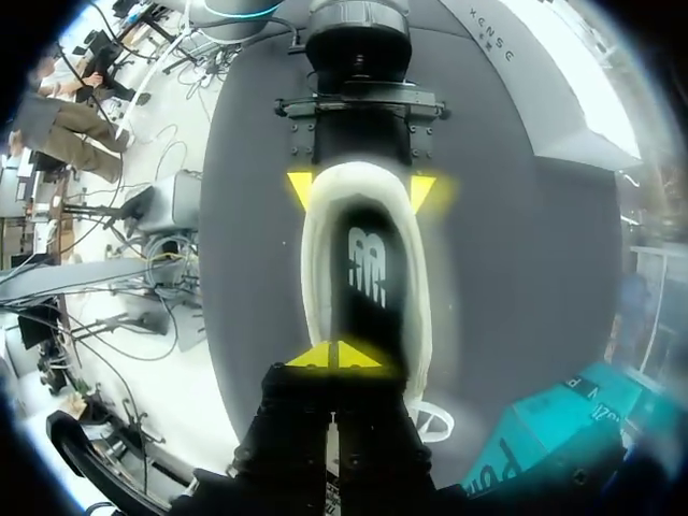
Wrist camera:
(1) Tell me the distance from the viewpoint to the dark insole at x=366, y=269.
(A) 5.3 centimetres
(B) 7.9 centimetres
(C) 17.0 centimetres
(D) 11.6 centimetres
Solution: C
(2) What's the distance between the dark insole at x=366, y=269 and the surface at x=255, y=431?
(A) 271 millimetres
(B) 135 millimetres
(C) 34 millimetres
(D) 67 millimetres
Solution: B
